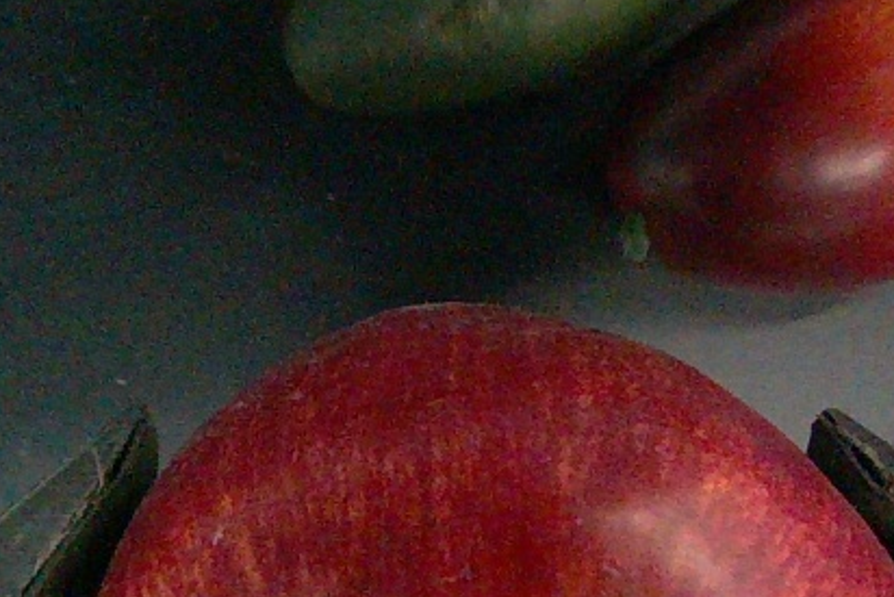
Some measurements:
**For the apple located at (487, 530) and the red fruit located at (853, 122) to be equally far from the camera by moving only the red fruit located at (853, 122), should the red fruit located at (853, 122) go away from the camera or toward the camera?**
toward the camera

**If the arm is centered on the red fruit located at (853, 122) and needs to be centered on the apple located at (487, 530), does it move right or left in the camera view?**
left

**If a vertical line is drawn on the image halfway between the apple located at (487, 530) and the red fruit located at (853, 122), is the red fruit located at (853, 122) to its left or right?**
right

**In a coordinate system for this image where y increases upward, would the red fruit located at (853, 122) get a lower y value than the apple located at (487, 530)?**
no

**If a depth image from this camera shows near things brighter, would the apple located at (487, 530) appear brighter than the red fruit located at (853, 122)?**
yes

